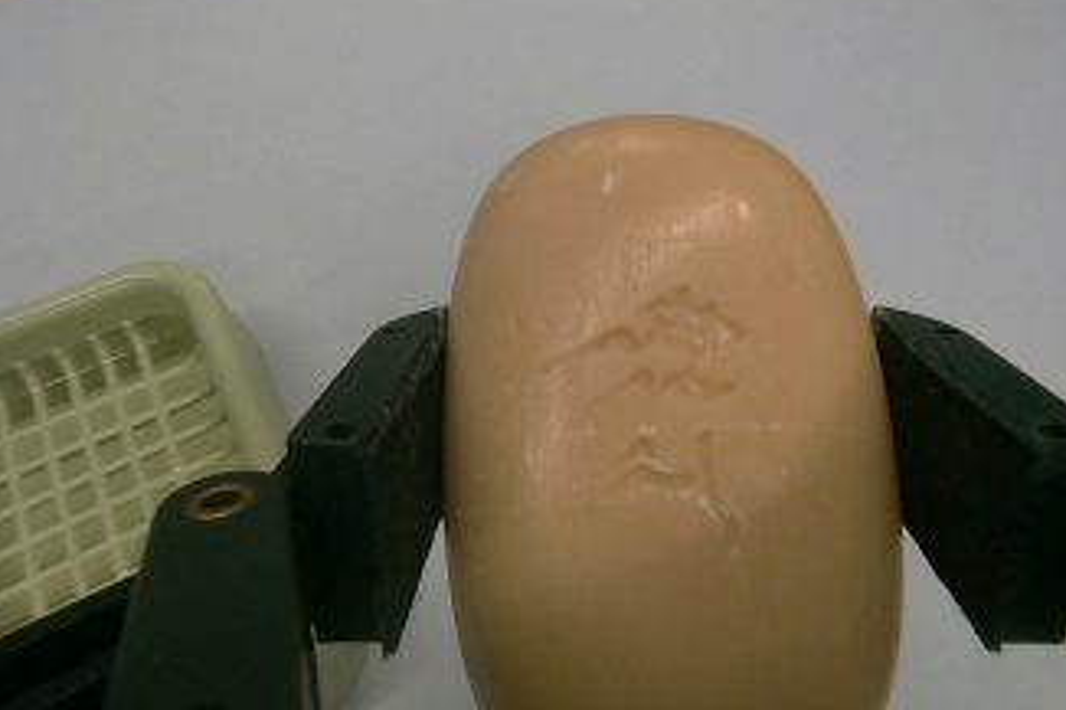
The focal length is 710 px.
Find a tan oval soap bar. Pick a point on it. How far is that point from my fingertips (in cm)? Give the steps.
Where the fingertips would meet: at (646, 365), depth ~ 11.4 cm
Tan oval soap bar: at (675, 495), depth ~ 7.5 cm
Ahead = object depth - fingertip depth = 7.5 - 11.4 = -3.9 cm
Right of the fingertips ~ 0.0 cm
Down from the fingertips ~ 1.1 cm
Distance = sqrt(ahead**2 + right**2 + down**2) = sqrt((-3.9)**2 + 0.0**2 + 1.1**2) = 4.1 cm
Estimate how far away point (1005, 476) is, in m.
0.07
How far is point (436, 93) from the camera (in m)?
0.28
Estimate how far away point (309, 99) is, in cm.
27.0
